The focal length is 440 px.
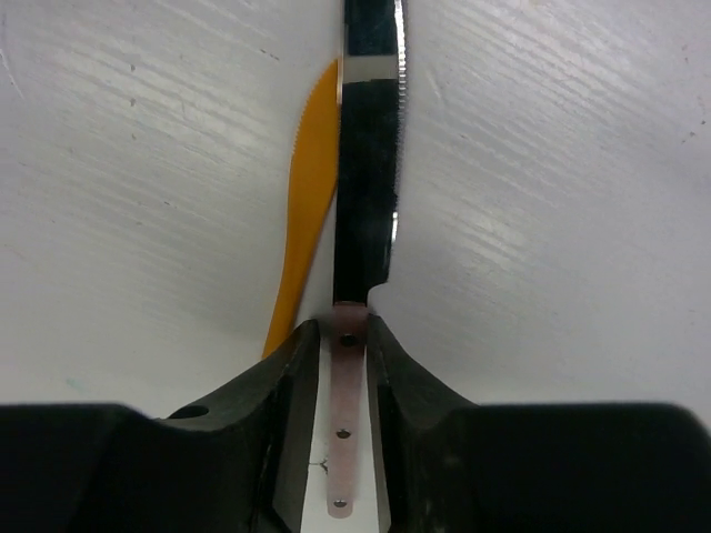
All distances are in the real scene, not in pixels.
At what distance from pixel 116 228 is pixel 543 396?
162 millimetres

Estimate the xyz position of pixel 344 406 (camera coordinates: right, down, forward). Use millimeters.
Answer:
(-5, 52, 167)

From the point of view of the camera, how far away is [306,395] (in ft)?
0.418

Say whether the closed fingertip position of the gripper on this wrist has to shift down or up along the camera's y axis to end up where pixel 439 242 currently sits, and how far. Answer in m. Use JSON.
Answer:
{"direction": "up", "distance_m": 0.027}

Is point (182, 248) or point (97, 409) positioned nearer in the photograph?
point (97, 409)

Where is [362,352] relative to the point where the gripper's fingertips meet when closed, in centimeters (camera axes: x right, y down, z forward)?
(0.7, 1.0, 0.4)

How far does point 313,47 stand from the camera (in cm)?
10.7

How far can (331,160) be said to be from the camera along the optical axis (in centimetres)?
11.9

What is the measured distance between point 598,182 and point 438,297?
0.190 feet

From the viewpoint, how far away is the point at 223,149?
0.391 ft

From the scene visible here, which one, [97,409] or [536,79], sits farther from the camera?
[536,79]

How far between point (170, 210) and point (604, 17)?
0.124 meters

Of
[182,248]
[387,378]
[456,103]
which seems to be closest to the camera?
[387,378]

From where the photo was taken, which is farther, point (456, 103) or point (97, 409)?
point (456, 103)

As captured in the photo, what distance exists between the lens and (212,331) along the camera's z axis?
0.151 metres

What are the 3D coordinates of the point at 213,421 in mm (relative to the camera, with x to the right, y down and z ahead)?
(-22, 23, 65)

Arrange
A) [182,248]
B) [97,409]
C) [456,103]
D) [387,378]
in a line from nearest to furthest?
[97,409], [387,378], [456,103], [182,248]

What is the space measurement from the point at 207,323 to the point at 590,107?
5.22 inches

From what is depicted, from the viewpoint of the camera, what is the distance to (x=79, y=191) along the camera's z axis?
12.5 centimetres

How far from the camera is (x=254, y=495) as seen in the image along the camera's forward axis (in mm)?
68

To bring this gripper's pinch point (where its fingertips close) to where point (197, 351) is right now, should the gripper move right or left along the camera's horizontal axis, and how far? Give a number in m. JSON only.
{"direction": "left", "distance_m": 0.052}

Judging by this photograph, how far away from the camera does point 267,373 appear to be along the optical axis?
0.313 feet

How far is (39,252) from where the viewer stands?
13.5 centimetres

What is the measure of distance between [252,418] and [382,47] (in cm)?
8.8

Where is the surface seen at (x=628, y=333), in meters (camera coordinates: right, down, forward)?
(0.096, 0.023, 0.154)

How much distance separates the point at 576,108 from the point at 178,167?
10.9 centimetres

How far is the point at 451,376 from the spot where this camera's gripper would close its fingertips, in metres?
0.047
